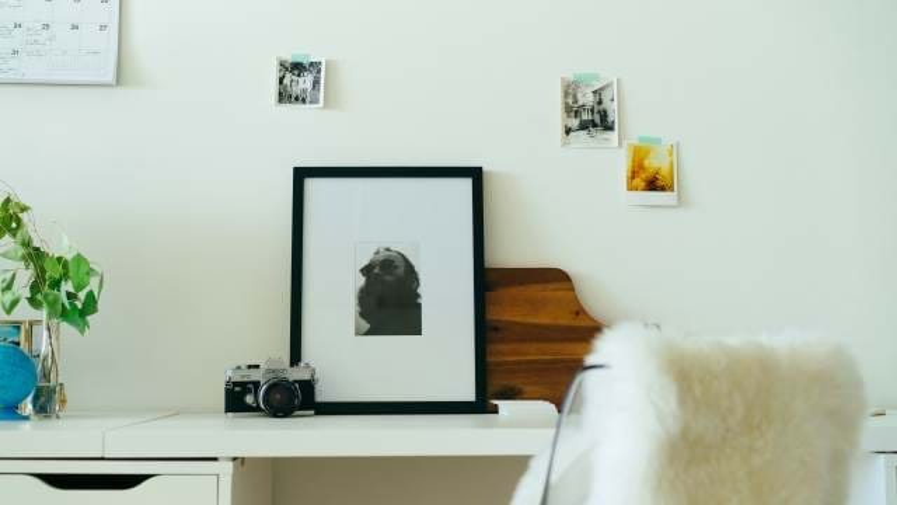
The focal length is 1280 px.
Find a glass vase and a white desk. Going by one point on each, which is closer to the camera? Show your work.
Glass vase: pixel (48, 373), depth ≈ 198.5 cm
White desk: pixel (335, 438), depth ≈ 178.1 cm
Comparison: 178.1 < 198.5
Closer: white desk
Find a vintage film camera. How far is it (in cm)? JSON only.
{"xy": [271, 389], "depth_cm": 196.0}
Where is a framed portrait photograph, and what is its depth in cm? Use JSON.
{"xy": [388, 288], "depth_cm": 211.8}
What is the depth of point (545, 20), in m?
2.195
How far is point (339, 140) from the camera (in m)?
2.164
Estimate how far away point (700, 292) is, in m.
2.155
